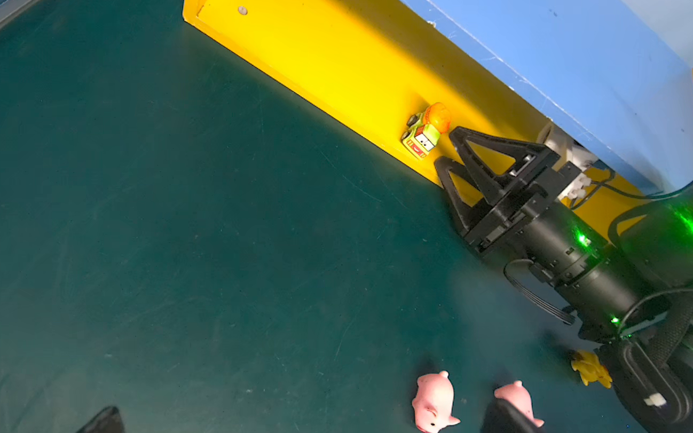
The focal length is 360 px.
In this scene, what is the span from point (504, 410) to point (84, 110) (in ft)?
0.999

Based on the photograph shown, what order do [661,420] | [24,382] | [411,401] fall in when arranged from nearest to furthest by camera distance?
[24,382] < [661,420] < [411,401]

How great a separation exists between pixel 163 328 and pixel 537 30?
36.0 centimetres

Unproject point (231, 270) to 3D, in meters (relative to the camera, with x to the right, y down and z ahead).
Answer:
(-0.092, 0.040, 0.276)

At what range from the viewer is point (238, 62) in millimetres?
321

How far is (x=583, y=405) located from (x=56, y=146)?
567mm

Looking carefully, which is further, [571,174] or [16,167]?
[571,174]

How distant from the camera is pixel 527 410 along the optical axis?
368 mm

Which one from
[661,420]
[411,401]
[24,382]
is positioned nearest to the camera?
[24,382]

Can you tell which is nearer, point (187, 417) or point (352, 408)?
point (187, 417)

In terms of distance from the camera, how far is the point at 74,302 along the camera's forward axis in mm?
218

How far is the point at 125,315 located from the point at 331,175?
0.666ft

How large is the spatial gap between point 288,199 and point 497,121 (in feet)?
0.981

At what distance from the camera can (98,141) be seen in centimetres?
24.7

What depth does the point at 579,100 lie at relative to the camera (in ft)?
1.023

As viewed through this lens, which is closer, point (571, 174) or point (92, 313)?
point (92, 313)

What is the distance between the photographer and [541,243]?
312 mm

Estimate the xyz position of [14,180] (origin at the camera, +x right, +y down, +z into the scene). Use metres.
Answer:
(-0.225, -0.023, 0.215)

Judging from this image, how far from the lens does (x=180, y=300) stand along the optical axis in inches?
9.92

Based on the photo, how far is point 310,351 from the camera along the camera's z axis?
0.963 feet

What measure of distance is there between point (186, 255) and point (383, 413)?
205mm

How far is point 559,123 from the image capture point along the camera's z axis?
30.6 centimetres

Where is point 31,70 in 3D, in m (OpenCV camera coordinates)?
(-0.232, -0.100, 0.234)
